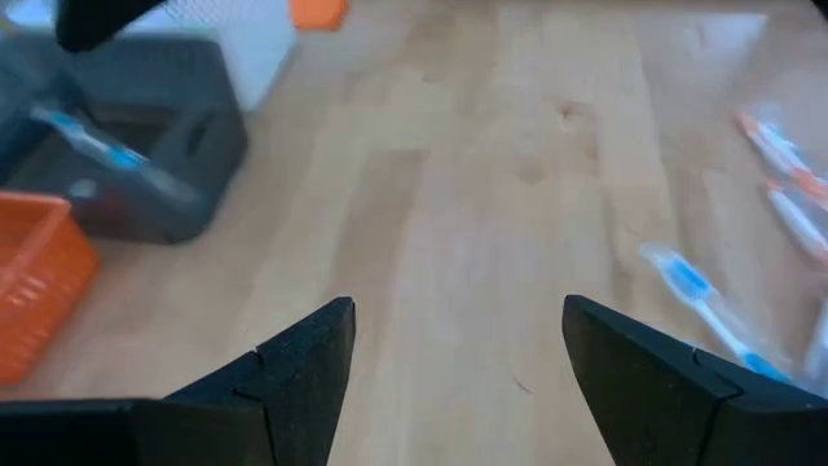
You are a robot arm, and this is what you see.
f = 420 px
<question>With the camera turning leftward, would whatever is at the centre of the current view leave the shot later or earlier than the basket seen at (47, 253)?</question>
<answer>Earlier</answer>
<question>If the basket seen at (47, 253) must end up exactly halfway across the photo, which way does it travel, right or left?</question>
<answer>Right</answer>
